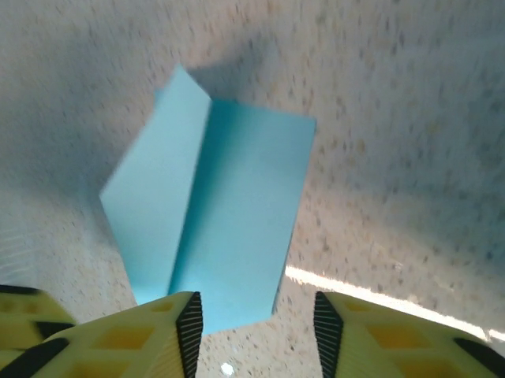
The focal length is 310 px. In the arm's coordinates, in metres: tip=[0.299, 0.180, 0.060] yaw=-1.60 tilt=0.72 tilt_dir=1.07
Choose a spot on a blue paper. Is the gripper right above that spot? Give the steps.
Blue paper: pixel (235, 224)
Going straight down, the gripper lands at: (331, 256)
Offset right in the picture ~ -0.055 m
Offset up in the picture ~ 0.005 m
Picture right, in the arm's axes = (cos(yaw), sin(yaw)) = (cos(-1.60), sin(-1.60)) = (-0.029, -1.000)
Picture up, in the arm's axes = (-sin(yaw), cos(yaw)) = (1.000, -0.029)
Move = offset right * picture right + offset up * picture up = -0.055 * (-0.029, -1.000) + 0.005 * (1.000, -0.029) = (0.007, 0.055) m
Target = tip + move = (0.299, 0.180) + (0.007, 0.055) = (0.306, 0.235) m
Distance to move = sqrt(0.007**2 + 0.055**2) = 0.055 m
Lined up (within 0.02 m)? 0.055 >= 0.02, so no
